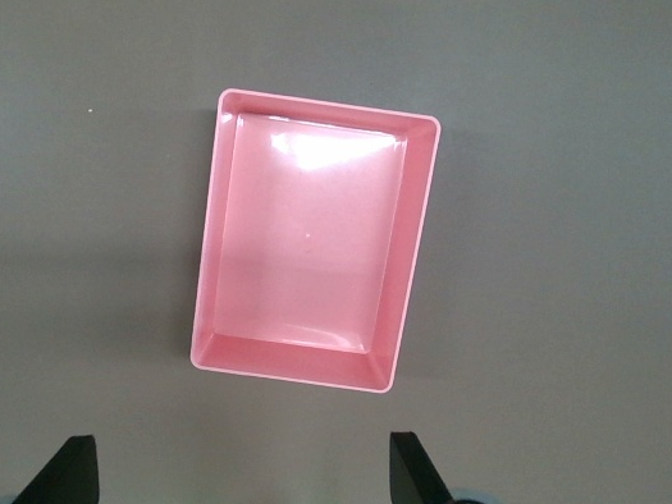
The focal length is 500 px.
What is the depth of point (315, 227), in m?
0.650
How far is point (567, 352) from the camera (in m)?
0.674
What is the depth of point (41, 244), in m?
0.665
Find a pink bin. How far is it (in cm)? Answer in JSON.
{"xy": [320, 183], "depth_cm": 64.0}
